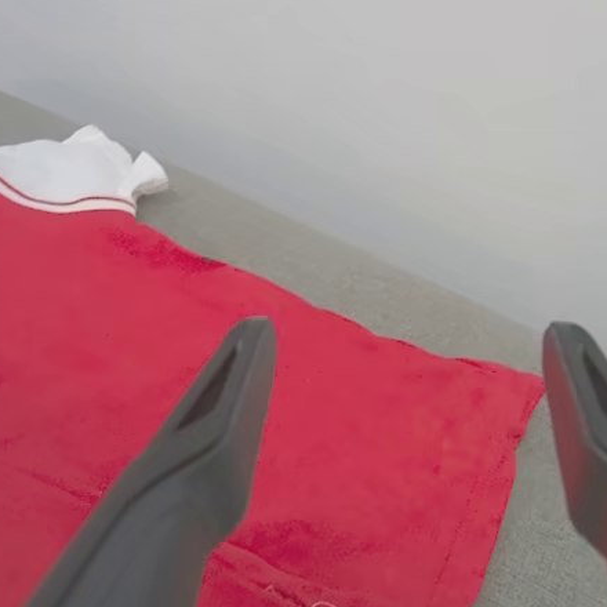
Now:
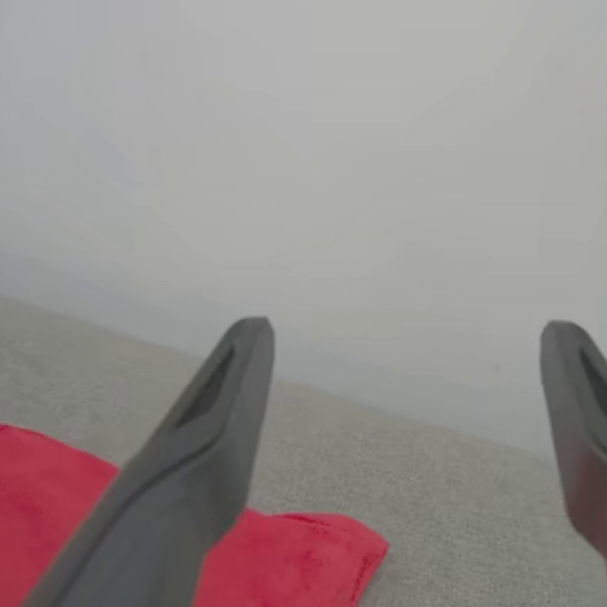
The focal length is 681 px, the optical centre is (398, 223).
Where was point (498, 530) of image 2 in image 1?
out of view
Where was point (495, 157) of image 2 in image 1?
out of view
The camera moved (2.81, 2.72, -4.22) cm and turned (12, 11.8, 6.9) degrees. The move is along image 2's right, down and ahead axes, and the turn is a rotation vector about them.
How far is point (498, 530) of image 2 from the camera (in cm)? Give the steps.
Same point in image 1: out of view, so can't triangulate
Depth: about 36.9 cm
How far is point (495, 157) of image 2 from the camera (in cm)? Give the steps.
Same point in image 1: out of view, so can't triangulate
Depth: about 56.7 cm
